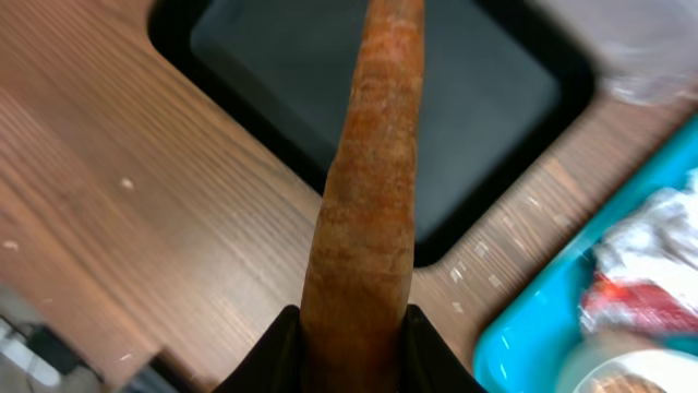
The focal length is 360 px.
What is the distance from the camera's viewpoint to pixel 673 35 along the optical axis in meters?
0.247

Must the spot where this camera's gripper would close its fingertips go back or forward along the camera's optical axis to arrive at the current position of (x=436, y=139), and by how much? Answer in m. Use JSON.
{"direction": "forward", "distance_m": 0.181}

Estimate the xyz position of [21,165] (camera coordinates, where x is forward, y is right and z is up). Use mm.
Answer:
(308, -289, 29)

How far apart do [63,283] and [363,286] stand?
363mm

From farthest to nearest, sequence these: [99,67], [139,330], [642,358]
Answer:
[139,330] > [99,67] > [642,358]

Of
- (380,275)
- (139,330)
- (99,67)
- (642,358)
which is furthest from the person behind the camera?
(139,330)

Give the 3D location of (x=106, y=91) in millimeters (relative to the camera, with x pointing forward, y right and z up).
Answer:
(294, -204, 89)

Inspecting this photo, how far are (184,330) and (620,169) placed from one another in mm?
386

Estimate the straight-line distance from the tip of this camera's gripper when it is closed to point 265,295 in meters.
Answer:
0.231

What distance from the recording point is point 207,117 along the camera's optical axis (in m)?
0.289

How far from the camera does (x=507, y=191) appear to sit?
27.8cm

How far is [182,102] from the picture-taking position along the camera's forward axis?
28.9cm

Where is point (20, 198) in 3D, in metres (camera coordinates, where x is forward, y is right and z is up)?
(0.312, -0.293, 0.000)

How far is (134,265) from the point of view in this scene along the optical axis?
1.026 feet

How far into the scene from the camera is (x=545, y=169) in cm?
27.3

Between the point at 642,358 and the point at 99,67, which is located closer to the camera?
the point at 642,358

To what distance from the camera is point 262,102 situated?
0.283m

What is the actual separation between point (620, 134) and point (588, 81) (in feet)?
0.156

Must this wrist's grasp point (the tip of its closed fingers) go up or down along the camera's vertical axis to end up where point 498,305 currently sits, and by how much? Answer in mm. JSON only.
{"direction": "down", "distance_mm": 55}

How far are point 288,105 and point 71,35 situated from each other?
191 mm

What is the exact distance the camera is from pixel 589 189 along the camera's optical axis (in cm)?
27.3

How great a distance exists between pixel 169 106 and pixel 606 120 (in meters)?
0.344

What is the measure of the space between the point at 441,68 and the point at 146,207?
0.886 ft

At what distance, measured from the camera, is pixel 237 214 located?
0.986 ft

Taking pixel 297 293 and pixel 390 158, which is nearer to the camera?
pixel 390 158

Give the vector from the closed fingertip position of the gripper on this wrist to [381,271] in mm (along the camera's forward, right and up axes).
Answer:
(-17, 8, 17)
